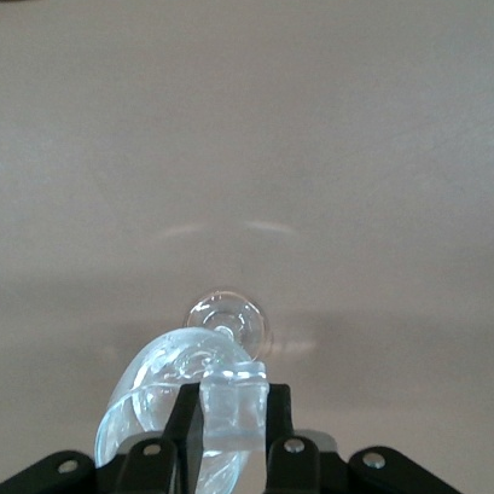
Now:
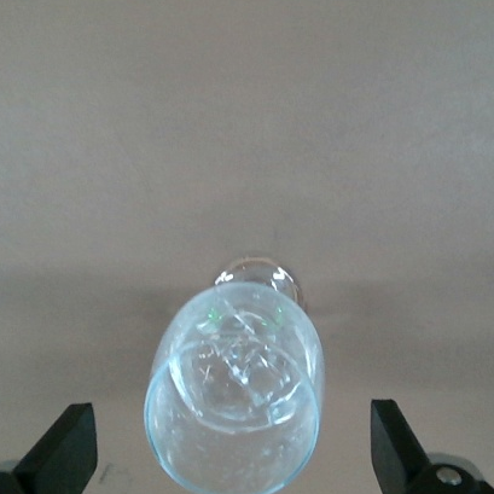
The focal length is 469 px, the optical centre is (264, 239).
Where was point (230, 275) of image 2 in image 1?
[202, 307]
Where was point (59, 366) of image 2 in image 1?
[49, 393]
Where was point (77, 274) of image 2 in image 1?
[63, 309]
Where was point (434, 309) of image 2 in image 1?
[391, 336]
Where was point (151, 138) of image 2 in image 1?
[127, 184]
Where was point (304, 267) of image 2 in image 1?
[270, 299]
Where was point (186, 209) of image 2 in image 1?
[160, 248]
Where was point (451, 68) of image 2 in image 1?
[399, 114]
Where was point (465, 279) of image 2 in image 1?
[419, 308]
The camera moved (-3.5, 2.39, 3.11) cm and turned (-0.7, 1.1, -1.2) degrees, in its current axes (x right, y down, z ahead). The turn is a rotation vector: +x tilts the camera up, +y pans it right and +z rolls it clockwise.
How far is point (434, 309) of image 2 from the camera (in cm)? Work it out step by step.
In image 1: (391, 336)
Lens distortion: small
Without the rotation = (391, 336) rotated by (0.7, -1.1, 1.2) degrees = (379, 332)
Shift in x = 379 - 434 = -55 px
Pixels from centre = 379 - 264 = 115 px
Depth = (focal length * move right - pixels from centre * move ahead) / shift = (469 * (-3.5) - 115 * 3.11) / (-55) = (-1641.5 - 357.65) / (-55) = -1999.15 / (-55) = 36.3 cm
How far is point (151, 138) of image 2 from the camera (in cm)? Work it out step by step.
In image 1: (127, 184)
Lens distortion: small
Without the rotation = (127, 184) rotated by (0.7, -1.1, 1.2) degrees = (118, 175)
Shift in y = 175 - 138 = 37 px
Pixels from centre = 175 - 239 = -64 px
Depth = (focal length * move down - pixels from centre * move ahead) / shift = (469 * 2.39 - (-64) * 3.11) / 37 = (1120.91 - (-199.04)) / 37 = 1319.95 / 37 = 35.7 cm
